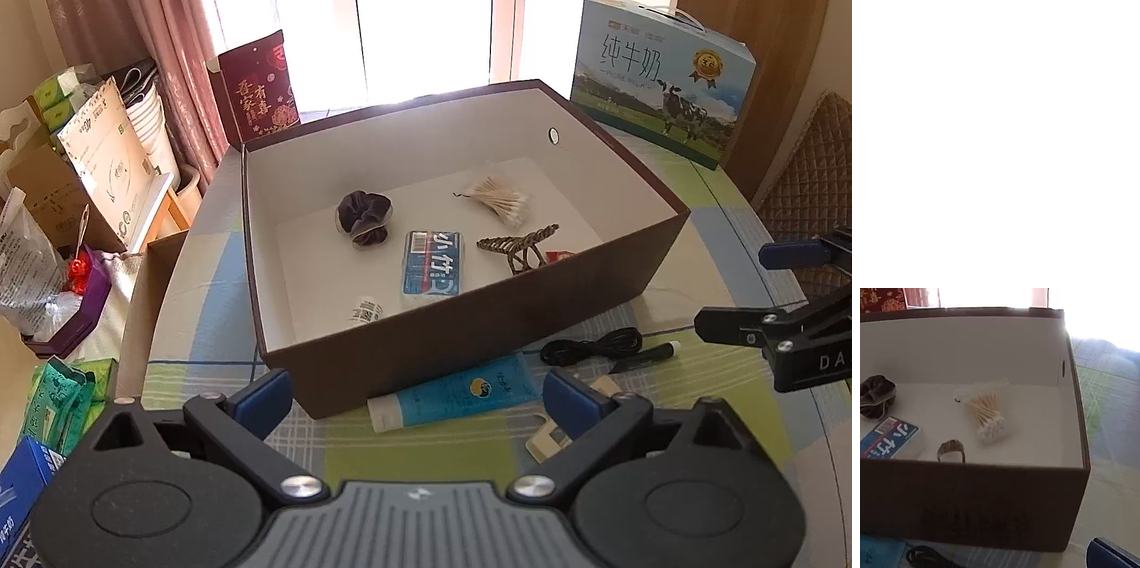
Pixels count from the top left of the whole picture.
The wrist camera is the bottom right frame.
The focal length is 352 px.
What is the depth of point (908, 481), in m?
0.25
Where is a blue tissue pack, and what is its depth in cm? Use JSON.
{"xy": [886, 439], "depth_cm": 38.0}
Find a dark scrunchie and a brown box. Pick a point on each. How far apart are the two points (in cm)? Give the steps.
Dark scrunchie: at (874, 395), depth ≈ 42.4 cm
Brown box: at (898, 502), depth ≈ 27.7 cm
Offset across the image ≈ 13.0 cm
Depth offset = 42.4 - 27.7 = 14.7 cm
Straight-line distance = sqrt(offset across the image^2 + depth offset^2) = sqrt(13.0^2 + 14.7^2) = 19.6 cm
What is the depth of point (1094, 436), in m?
0.41
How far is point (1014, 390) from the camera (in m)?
0.46
